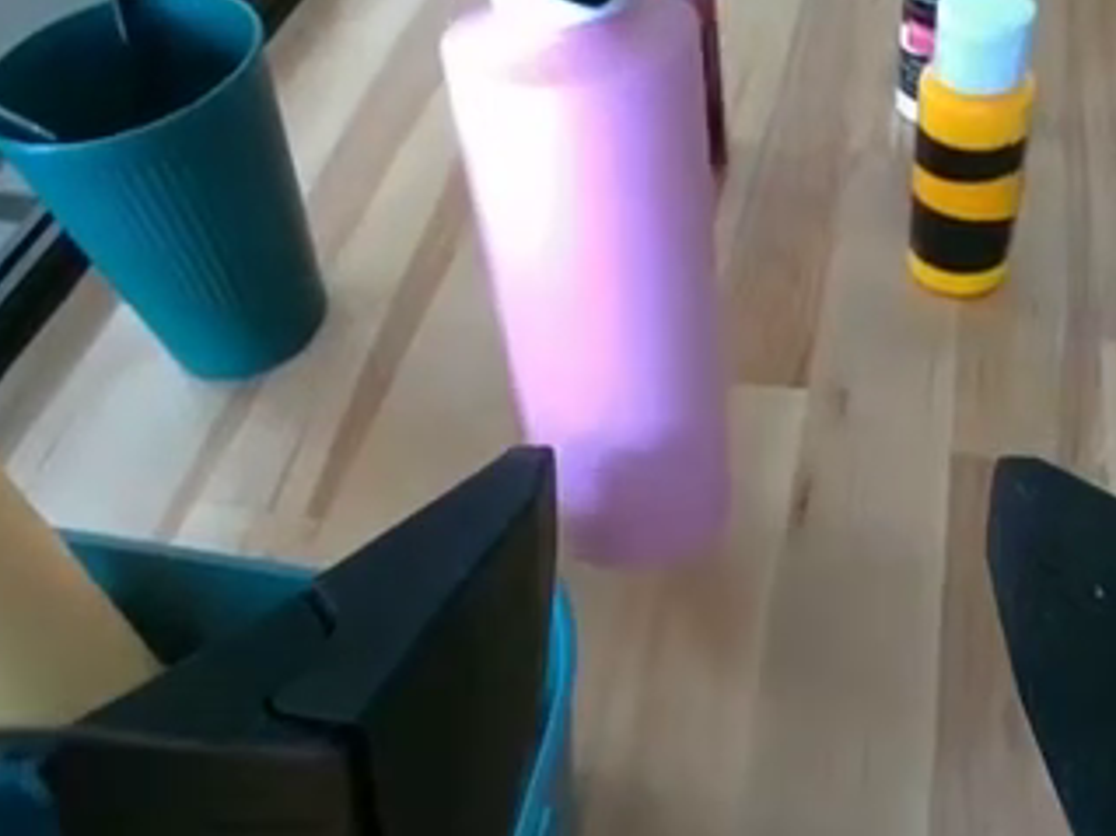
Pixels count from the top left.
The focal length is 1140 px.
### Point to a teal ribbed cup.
[187, 180]

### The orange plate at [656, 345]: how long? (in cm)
This photo doesn't show any orange plate.

